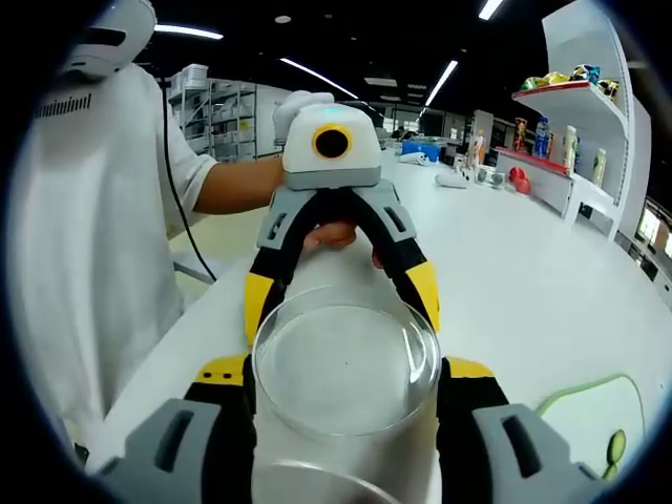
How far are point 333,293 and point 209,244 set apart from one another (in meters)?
2.031

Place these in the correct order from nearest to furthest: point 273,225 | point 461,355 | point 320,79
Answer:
point 461,355 < point 273,225 < point 320,79

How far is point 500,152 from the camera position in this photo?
3.052ft

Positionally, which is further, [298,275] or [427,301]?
[298,275]

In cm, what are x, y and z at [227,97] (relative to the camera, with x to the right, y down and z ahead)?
(-268.5, -342.7, 340.4)

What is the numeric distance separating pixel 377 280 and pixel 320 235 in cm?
6.6

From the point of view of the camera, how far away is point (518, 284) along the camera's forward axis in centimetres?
19.2

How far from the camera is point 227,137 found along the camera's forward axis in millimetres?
3884

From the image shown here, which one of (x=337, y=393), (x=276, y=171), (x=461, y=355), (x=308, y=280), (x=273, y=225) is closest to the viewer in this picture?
(x=337, y=393)

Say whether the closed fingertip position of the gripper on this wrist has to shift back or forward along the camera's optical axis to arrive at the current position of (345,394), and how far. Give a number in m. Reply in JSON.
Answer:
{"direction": "back", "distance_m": 0.022}

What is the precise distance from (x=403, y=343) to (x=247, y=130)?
549.8 centimetres

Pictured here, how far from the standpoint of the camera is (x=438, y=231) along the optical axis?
0.292m

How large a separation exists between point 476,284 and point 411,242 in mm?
98

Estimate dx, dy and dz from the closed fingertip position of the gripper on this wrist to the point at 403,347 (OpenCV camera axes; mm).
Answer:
(25, 7, 7)

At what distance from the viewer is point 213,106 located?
10.934 ft

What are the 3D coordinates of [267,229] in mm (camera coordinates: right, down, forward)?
(-63, -18, 160)

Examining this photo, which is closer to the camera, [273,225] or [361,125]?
[361,125]

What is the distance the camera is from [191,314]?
0.141m

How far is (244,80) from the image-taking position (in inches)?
137.17

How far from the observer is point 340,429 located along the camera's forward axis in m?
0.086

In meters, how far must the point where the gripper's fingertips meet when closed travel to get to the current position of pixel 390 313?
0.034

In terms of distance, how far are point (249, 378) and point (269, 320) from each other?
2.22 inches

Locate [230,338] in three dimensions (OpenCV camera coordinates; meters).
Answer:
(-0.083, 0.060, 0.130)

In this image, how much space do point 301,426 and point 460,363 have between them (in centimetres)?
8.6

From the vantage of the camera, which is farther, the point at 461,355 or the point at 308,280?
the point at 308,280

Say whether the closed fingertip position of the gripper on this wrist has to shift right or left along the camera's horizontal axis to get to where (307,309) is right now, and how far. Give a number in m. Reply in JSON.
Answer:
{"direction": "left", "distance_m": 0.043}

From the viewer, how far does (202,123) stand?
331.3 cm
